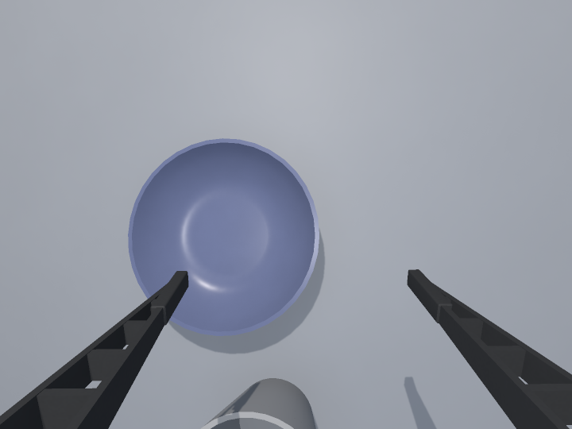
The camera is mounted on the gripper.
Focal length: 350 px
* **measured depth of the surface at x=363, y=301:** 26 centimeters
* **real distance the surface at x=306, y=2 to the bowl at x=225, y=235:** 20 centimeters
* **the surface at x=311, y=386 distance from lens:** 26 centimeters
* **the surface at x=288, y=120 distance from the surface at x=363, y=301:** 15 centimeters
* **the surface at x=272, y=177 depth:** 26 centimeters
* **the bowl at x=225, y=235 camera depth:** 28 centimeters
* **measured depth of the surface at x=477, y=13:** 27 centimeters
